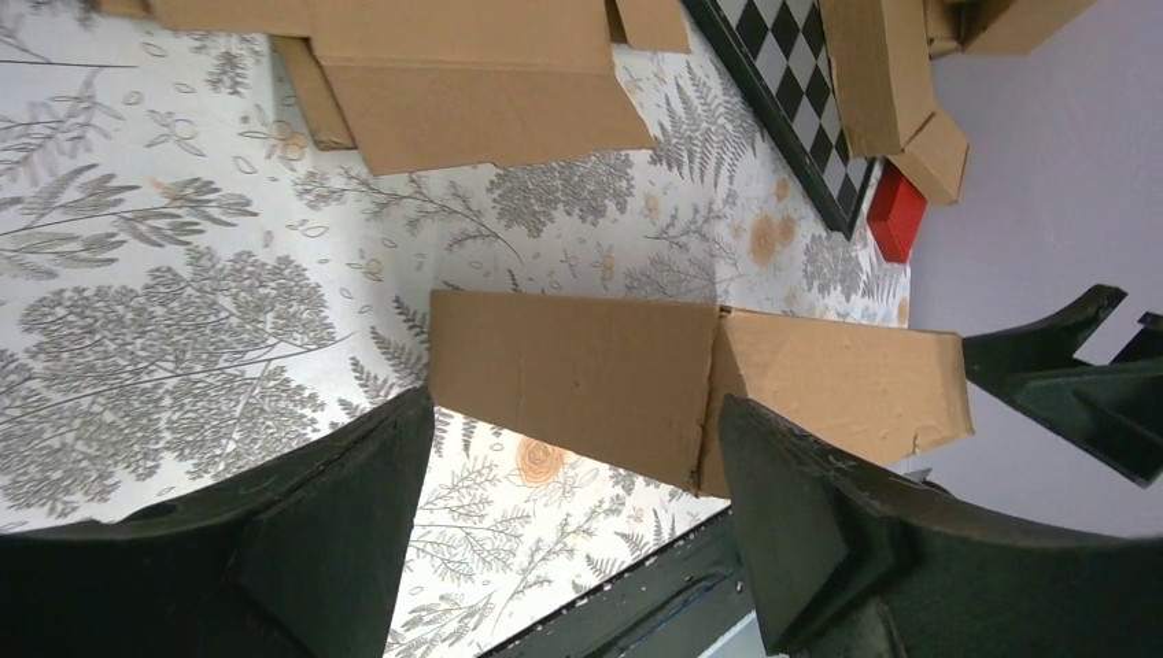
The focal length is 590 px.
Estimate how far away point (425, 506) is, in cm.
32.4
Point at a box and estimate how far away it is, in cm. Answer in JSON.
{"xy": [604, 376], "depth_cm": 21.7}
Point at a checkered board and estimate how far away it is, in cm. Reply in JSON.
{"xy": [764, 33], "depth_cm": 46.4}
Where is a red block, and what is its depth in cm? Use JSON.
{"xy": [898, 202], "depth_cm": 67.3}
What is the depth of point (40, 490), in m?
0.215
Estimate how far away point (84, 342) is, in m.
0.219
